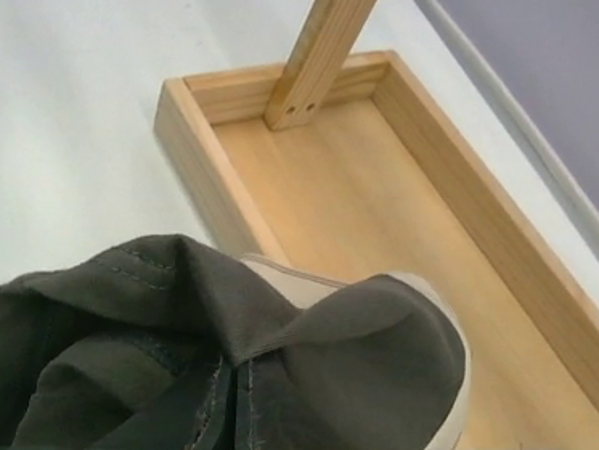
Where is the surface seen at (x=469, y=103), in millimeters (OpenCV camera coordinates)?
(182, -129, 698)

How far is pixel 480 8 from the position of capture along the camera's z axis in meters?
0.769

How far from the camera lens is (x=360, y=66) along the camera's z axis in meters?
0.579

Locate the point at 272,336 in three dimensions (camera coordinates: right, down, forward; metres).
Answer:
(-0.006, 0.023, 0.132)

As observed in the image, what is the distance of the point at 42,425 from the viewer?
0.496 ft

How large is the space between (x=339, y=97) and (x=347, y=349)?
0.451 meters

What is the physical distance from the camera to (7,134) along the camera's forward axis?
466mm

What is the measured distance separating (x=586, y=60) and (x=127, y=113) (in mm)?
461

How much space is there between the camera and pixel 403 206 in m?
0.558

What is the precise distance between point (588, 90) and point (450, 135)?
20.3 cm

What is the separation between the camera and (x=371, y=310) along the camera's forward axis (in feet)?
0.567

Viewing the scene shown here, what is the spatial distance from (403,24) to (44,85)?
1.378 feet

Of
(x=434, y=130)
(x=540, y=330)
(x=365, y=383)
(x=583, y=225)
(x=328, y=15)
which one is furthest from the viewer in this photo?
(x=583, y=225)

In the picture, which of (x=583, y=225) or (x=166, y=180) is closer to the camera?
(x=166, y=180)

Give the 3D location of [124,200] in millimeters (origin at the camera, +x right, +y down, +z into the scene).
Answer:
(-131, -18, 468)

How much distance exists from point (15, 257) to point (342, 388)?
0.315 metres

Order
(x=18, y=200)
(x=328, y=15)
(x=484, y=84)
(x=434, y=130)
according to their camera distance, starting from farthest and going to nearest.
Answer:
(x=484, y=84) > (x=434, y=130) > (x=328, y=15) > (x=18, y=200)

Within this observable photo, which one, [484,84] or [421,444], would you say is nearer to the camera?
[421,444]

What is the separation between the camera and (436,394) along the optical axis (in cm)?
19.8

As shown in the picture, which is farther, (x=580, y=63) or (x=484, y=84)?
(x=484, y=84)

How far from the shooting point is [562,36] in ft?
2.241

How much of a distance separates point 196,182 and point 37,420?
0.334m

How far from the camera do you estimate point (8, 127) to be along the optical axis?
469 mm
